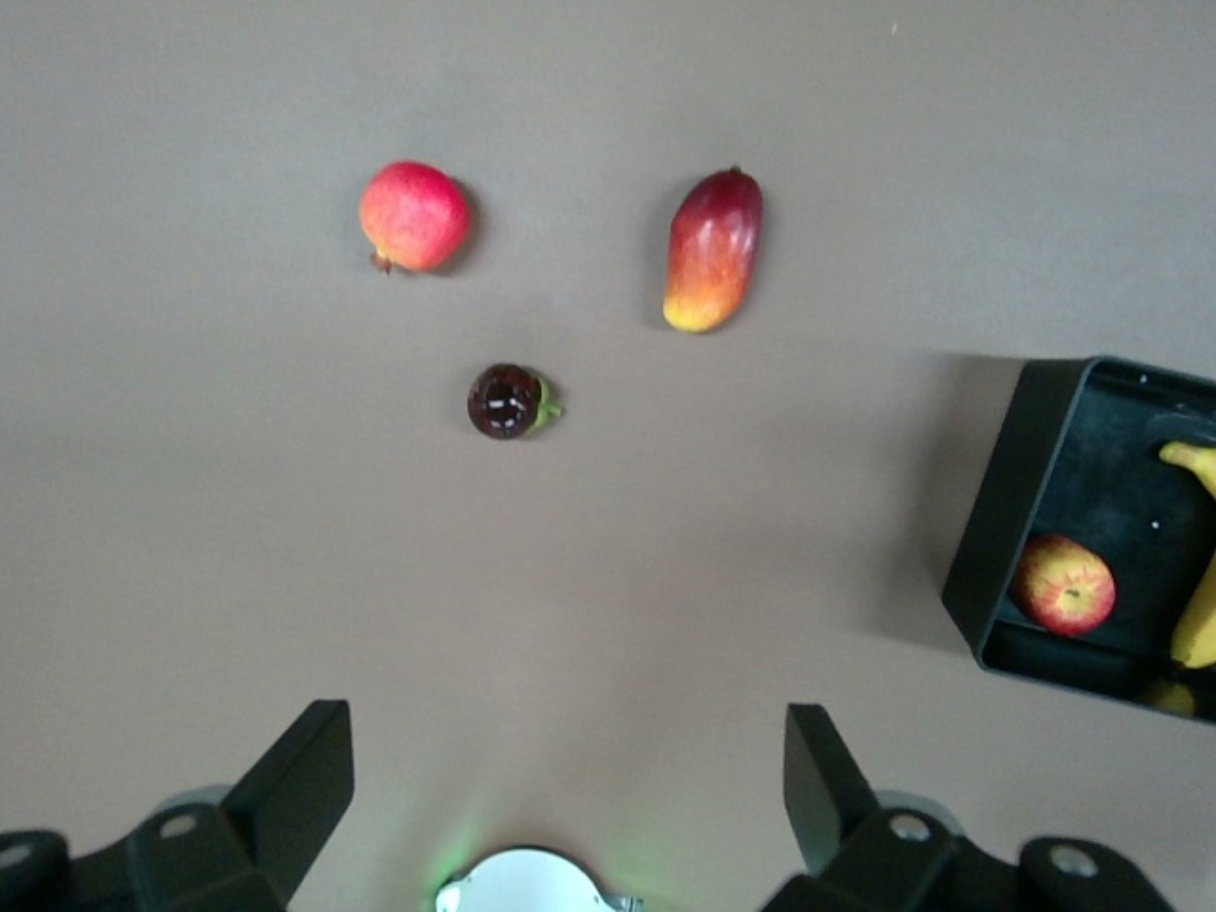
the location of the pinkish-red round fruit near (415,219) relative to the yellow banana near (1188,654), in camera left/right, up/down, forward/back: 61.9 centimeters to the left, 33.6 centimeters up and 6.3 centimeters back
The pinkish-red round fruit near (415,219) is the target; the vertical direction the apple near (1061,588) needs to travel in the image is up.
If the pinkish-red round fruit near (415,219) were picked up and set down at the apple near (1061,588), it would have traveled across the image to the right.
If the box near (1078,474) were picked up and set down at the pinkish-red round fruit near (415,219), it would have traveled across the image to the left.
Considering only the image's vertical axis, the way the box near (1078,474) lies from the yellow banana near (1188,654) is up.
